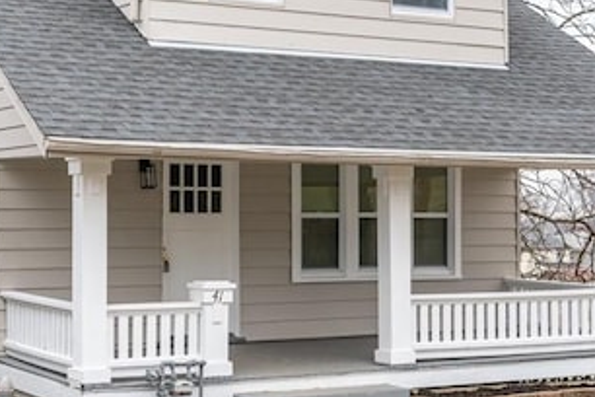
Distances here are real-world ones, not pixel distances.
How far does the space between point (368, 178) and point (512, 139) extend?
233 cm

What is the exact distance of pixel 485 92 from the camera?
47.6 feet

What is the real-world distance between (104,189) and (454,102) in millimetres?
4336

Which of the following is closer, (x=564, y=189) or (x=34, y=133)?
(x=34, y=133)

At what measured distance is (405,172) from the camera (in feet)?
42.5

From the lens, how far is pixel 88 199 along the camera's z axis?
11287mm

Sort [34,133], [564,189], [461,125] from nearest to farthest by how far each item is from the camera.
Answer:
[34,133] → [461,125] → [564,189]

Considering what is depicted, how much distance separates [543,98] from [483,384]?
3.48 meters

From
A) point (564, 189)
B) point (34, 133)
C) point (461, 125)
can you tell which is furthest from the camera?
point (564, 189)

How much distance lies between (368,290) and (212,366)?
401cm

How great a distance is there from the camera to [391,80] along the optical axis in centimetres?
1401

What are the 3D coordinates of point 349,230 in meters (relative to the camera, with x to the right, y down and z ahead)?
(0.60, 0.37, 15.26)

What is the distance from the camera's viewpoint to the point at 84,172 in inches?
442

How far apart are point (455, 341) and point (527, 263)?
1184 inches

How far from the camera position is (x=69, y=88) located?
11.6 m

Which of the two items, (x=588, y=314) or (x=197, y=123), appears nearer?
(x=197, y=123)

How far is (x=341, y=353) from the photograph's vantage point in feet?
45.6

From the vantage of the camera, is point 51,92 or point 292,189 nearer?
point 51,92

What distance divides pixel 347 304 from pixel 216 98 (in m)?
3.85

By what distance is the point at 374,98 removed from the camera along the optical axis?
13462mm

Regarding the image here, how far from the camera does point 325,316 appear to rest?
15.1 m

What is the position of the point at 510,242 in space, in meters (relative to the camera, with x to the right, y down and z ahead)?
(2.67, 0.54, 16.43)

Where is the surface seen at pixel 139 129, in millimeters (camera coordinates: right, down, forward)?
(-1376, -599, 11293)
